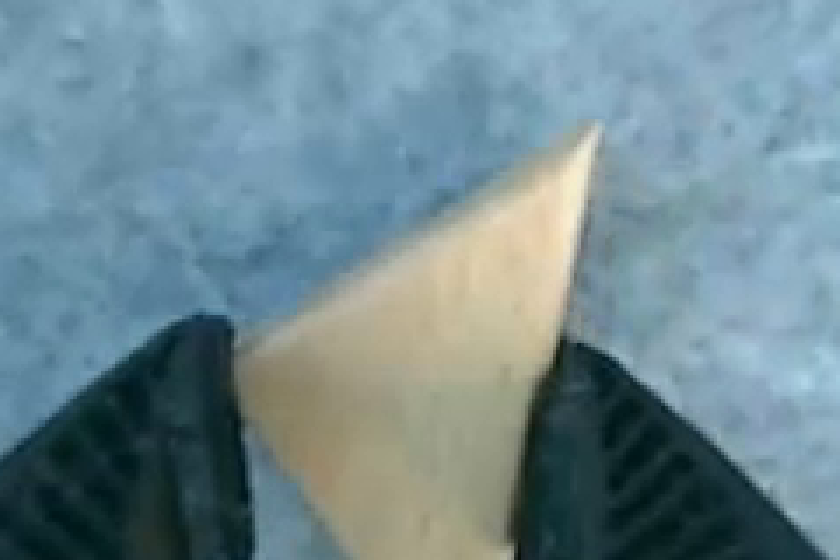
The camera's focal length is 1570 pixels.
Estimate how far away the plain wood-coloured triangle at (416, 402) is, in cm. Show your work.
Physical size ≈ 2.2 cm
Edge pixels: (237, 366), (525, 425)
Size in pixels = √((525 - 237)² + (425 - 366)²) = 294 px
Distance = focal length × physical size / size in pixels = 1570 × 2.2 / 294 = 11.7 cm
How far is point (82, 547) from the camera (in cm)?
9.7
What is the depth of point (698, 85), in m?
0.120
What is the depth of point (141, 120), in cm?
12.5
